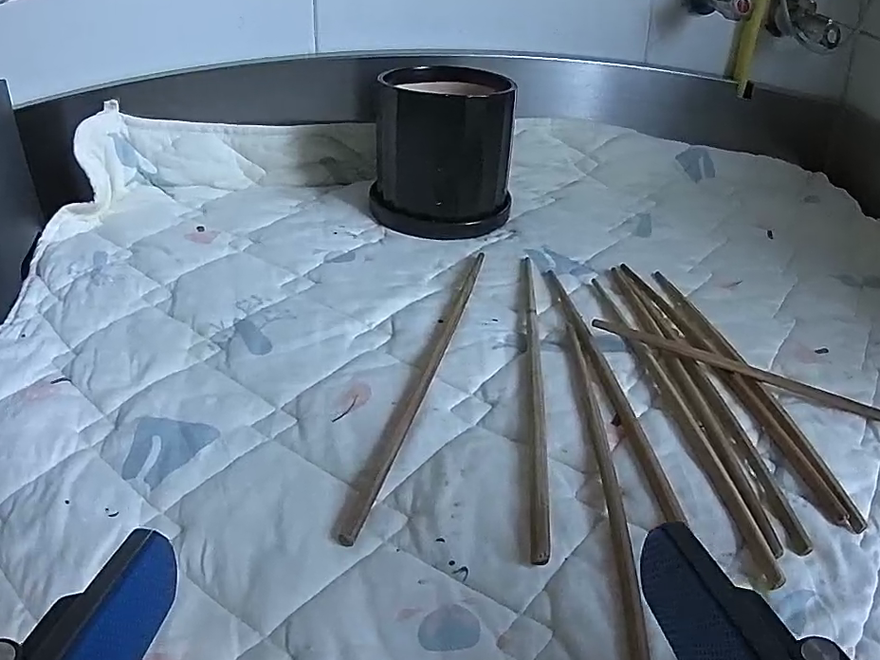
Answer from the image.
In reality, the black cup near [443, 144] is 98 millimetres wide.
The distance between the camera and the black cup near [443, 144] comes out to 381 millimetres.
